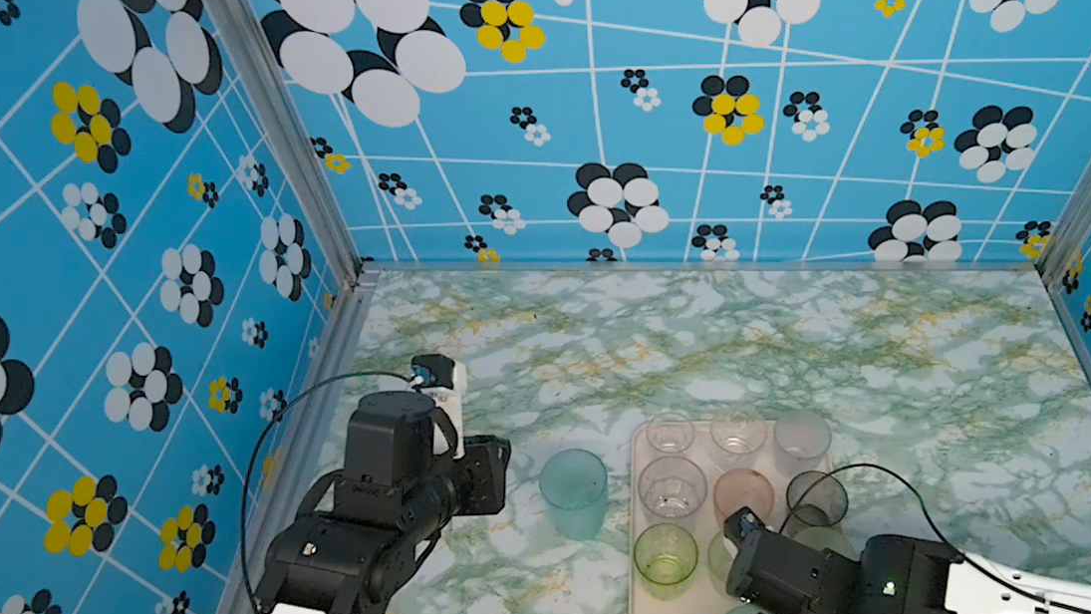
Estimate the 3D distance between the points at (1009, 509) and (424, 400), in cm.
76.5
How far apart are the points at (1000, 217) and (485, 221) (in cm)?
84.3
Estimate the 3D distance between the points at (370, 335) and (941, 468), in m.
0.865
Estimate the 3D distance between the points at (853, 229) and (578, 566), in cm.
69.9
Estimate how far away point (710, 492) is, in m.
0.877
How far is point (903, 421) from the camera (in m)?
1.040
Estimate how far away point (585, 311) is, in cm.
117.4
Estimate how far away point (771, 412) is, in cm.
105.4
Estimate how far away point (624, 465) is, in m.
0.990
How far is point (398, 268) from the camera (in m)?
1.242
